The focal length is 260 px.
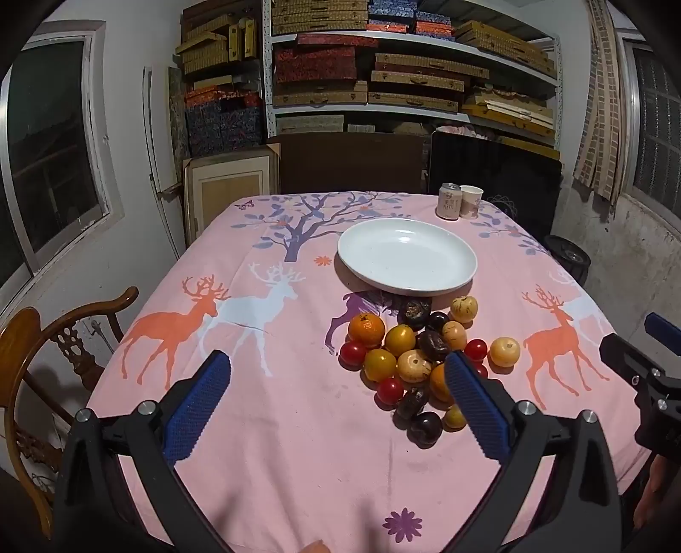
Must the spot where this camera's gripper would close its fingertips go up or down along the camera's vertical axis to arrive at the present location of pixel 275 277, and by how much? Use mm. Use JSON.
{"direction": "up", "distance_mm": 39}

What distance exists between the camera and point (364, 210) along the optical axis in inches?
26.84

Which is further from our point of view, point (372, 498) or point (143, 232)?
point (143, 232)

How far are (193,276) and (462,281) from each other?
18.14 inches

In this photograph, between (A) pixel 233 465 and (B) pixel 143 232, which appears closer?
(A) pixel 233 465

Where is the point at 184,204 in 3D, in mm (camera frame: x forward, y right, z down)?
(1453, -992, -493)

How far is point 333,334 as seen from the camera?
343mm

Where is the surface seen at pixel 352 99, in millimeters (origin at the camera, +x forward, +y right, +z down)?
(1195, 89, -997)

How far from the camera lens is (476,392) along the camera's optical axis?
0.077 meters

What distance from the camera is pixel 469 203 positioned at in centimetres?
62.7

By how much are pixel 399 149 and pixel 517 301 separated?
124.5 cm

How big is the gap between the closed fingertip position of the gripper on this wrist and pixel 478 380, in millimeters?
72

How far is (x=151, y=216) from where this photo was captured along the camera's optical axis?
1.222m

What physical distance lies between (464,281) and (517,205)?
1449mm

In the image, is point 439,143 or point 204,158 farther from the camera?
point 204,158

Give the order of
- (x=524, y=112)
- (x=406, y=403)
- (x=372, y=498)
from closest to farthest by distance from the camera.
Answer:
1. (x=372, y=498)
2. (x=406, y=403)
3. (x=524, y=112)

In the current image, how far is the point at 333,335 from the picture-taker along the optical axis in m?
0.339

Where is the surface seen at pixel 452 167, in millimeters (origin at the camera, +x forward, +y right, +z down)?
(1276, 652, -634)

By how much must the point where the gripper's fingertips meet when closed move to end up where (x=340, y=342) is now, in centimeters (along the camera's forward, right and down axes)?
(20.0, 0.5, 4.5)

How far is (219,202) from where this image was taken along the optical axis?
4.738ft

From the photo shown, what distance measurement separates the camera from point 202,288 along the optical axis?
1.333 feet

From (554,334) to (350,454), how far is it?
14.16 inches

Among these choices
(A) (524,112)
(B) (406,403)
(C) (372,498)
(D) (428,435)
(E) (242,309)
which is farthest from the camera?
(A) (524,112)

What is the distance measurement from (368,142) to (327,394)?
1.413 meters

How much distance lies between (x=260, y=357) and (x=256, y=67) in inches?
75.78

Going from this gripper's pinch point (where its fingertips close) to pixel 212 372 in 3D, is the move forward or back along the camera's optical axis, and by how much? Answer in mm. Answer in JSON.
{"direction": "back", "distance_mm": 40}

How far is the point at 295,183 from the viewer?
1455 mm
